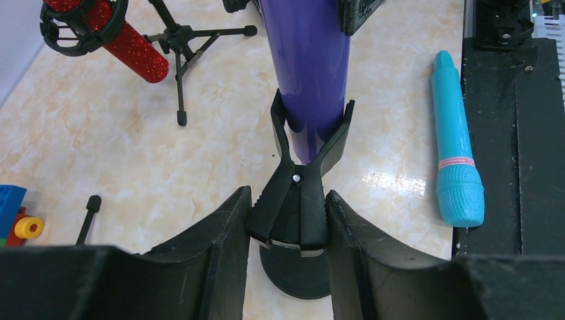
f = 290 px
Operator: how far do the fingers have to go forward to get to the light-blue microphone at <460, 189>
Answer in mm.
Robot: ~89 millimetres
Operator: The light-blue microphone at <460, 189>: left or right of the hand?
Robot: right
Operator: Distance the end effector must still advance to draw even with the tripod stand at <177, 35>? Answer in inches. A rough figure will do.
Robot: ~12 inches
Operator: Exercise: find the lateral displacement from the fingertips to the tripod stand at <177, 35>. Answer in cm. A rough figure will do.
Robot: left 15 centimetres
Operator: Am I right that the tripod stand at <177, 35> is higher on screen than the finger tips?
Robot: yes
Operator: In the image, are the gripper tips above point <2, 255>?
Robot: yes
